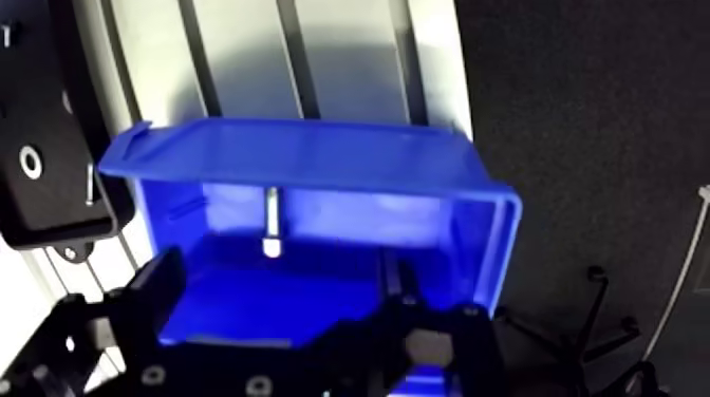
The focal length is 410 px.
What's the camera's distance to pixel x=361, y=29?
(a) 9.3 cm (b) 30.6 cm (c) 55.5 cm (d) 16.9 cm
(d) 16.9 cm
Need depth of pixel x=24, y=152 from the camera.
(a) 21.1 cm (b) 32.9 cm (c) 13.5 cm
(a) 21.1 cm
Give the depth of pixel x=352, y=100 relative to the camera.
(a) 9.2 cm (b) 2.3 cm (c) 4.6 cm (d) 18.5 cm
(d) 18.5 cm
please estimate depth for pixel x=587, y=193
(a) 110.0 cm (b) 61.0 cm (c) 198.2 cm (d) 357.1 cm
(a) 110.0 cm
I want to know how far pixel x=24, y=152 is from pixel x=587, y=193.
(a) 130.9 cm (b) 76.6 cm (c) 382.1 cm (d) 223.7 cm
(a) 130.9 cm
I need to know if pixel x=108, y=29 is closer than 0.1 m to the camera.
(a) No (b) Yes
(a) No
